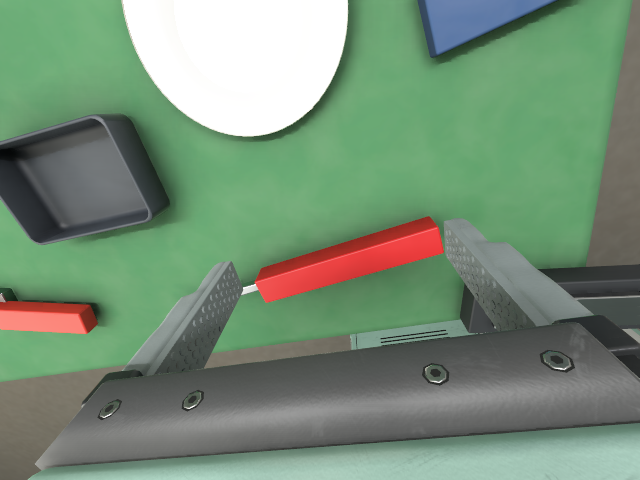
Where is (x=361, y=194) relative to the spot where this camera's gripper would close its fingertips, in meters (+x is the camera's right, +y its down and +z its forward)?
(0.030, -0.052, 0.115)

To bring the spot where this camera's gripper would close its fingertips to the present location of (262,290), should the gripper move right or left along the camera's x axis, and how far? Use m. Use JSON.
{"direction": "left", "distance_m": 0.066}

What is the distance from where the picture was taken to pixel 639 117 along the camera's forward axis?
905mm

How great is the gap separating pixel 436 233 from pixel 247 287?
0.636 ft

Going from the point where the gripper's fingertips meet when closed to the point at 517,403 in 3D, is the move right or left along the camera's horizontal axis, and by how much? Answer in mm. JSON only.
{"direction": "right", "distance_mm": 23}

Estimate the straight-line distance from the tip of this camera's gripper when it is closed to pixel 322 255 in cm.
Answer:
12.7

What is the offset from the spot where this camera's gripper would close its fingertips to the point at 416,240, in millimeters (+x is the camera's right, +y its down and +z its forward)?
(77, -9, 101)

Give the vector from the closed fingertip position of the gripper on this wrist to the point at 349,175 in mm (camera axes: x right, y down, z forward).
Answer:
(19, -68, 108)

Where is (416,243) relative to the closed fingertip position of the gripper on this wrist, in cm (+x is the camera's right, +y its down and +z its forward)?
(7.8, -0.6, 10.2)

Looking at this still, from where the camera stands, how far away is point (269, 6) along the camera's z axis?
206 millimetres

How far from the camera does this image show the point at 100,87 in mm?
240

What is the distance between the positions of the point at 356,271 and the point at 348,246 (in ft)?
0.082

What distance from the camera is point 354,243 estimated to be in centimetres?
27.7

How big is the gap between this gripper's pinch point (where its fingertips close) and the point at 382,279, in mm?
168

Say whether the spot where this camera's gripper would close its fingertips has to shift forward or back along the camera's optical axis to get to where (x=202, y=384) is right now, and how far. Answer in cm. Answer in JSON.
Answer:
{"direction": "back", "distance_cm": 8.7}

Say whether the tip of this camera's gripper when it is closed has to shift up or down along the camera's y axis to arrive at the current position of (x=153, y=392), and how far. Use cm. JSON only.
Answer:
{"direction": "down", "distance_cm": 2.6}

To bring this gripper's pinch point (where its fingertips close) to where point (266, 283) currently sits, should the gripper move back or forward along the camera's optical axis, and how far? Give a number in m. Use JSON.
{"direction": "forward", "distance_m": 0.131}

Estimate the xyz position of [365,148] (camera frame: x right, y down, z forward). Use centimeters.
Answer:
(4.0, -7.9, 24.9)

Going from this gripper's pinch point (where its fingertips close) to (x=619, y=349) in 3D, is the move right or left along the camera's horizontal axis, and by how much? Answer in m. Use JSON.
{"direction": "right", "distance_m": 0.056}
